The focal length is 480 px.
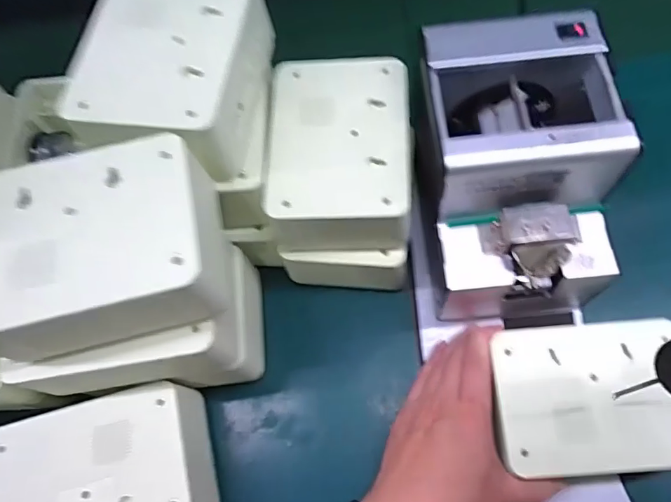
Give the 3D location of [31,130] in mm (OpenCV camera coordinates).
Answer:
(-253, -99, 432)

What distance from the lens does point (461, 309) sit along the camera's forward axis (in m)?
0.408

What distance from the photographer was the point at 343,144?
36.0 cm

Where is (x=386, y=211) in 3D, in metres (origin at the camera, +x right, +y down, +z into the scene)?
(0.037, -0.027, 0.333)

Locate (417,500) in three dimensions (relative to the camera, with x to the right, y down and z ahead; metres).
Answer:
(0.053, 0.159, 0.289)

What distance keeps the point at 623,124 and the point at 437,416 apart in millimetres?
228

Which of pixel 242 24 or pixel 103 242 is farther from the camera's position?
pixel 242 24

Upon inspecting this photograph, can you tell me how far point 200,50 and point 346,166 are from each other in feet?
0.398

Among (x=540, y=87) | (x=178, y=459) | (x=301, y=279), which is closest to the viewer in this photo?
(x=178, y=459)

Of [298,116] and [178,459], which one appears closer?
[178,459]

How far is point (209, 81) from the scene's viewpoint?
32.3cm

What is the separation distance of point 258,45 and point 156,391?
10.44 inches

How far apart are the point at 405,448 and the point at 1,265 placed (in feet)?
0.889

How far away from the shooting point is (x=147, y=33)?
0.342 metres

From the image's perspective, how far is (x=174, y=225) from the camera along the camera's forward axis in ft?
0.994

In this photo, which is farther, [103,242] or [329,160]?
[329,160]

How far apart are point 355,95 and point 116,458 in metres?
0.313

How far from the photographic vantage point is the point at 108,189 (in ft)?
0.968

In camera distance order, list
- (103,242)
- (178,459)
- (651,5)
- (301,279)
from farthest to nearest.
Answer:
(651,5) > (301,279) > (178,459) > (103,242)

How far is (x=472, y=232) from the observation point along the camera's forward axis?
34.9 cm

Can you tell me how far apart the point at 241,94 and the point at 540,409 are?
30.6 centimetres

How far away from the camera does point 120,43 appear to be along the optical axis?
341 mm

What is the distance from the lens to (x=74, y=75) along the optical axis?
33.6 centimetres
